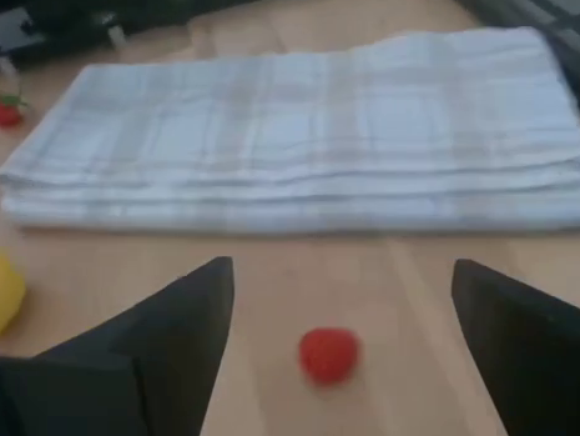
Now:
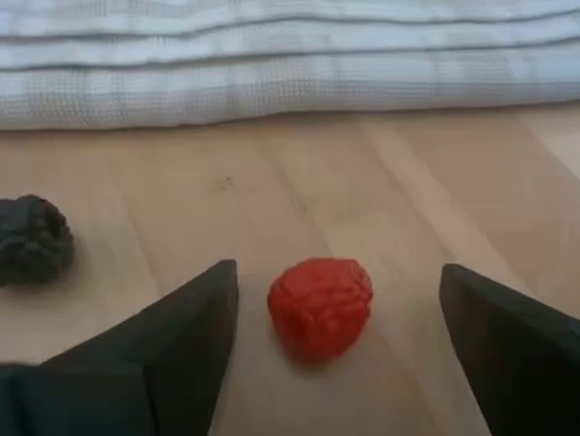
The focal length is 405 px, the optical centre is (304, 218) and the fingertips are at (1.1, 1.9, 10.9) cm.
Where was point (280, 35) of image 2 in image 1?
[333, 185]
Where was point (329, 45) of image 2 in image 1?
[363, 192]
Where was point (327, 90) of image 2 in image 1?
[360, 219]
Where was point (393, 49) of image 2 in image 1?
[407, 194]
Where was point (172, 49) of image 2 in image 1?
[271, 191]
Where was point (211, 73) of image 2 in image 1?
[291, 206]
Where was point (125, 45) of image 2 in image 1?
[246, 188]
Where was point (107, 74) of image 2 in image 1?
[236, 205]
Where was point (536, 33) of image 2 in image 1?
[521, 181]
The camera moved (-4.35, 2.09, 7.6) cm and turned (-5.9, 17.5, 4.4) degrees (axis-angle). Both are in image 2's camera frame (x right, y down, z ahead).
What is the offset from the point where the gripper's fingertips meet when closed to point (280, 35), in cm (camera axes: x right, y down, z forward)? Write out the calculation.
Same point in image 1: (333, 185)
Lens distortion: small
Without the rotation = (333, 185) rotated by (5.9, -17.5, -4.4) degrees = (203, 143)
Disparity in y = 143 - 35 = 108 px
Pixels from centre = 143 - 218 = -75 px
Depth = (focal length * move down - pixels from centre * move ahead) / disparity = (405 * 2.09 - (-75) * 7.6) / 108 = (846.45 - (-570)) / 108 = 1416.45 / 108 = 13.1 cm
Right of the camera = (x - centre x) * depth / focal length = (280 - 304) * 13.1 / 405 = -0.8 cm
Down from the camera = (y - centre y) * depth / focal length = (35 - 218) * 13.1 / 405 = -5.9 cm
Offset = (right, down, depth) - fingertips = (-0.8, -5.9, 13.1) - (1.1, 1.9, 10.9) = (-1.9, -7.8, 2.2) cm
Between the fingers? no
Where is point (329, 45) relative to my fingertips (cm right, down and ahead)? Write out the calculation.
Same point in image 1: (363, 192)
Lens distortion: small
Without the rotation = (363, 192) rotated by (5.9, -17.5, -4.4) degrees = (234, 150)
Disparity in y = 150 - 45 = 105 px
Pixels from centre = 150 - 218 = -68 px
Depth = (focal length * move down - pixels from centre * move ahead) / disparity = (405 * 2.09 - (-68) * 7.6) / 105 = (846.45 - (-516.8)) / 105 = 1363.25 / 105 = 13.0 cm
Right of the camera = (x - centre x) * depth / focal length = (329 - 304) * 13.0 / 405 = 0.8 cm
Down from the camera = (y - centre y) * depth / focal length = (45 - 218) * 13.0 / 405 = -5.6 cm
Offset = (right, down, depth) - fingertips = (0.8, -5.6, 13.0) - (1.1, 1.9, 10.9) = (-0.3, -7.5, 2.1) cm
Between the fingers? no
